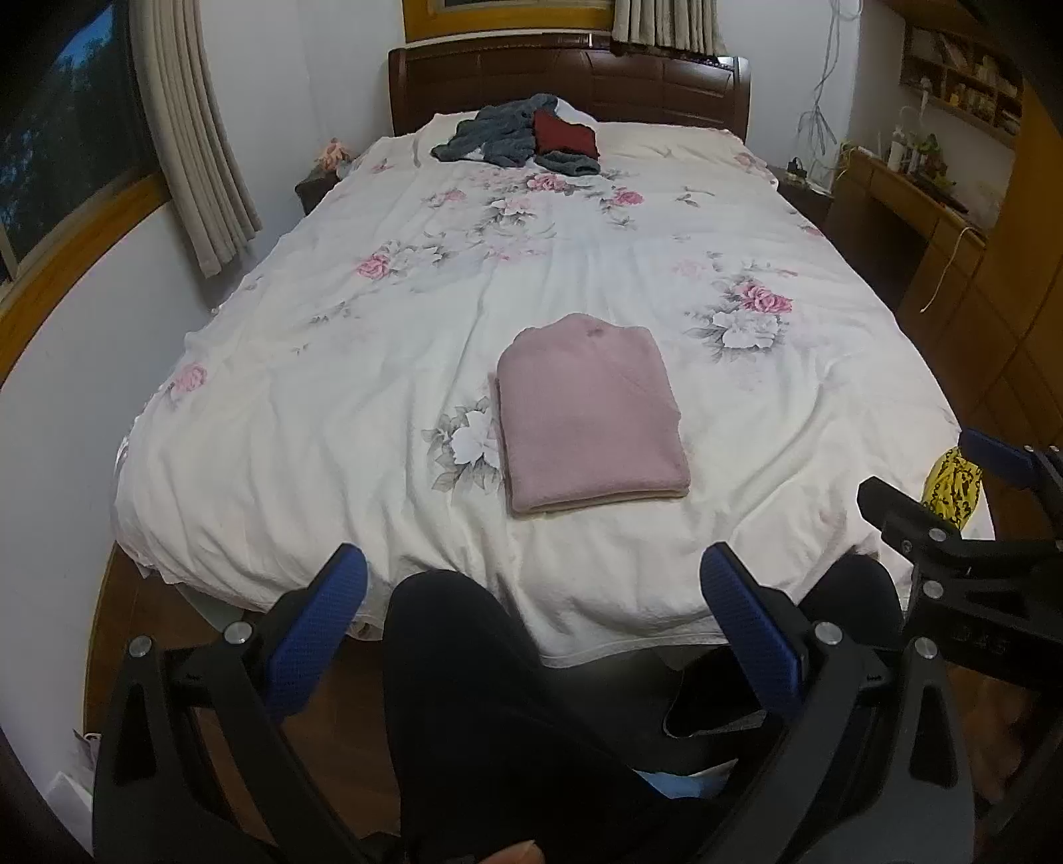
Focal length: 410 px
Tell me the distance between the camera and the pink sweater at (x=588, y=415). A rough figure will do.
About 484 millimetres

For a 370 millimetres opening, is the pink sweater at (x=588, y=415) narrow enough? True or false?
True

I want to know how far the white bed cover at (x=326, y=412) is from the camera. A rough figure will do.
About 541 millimetres

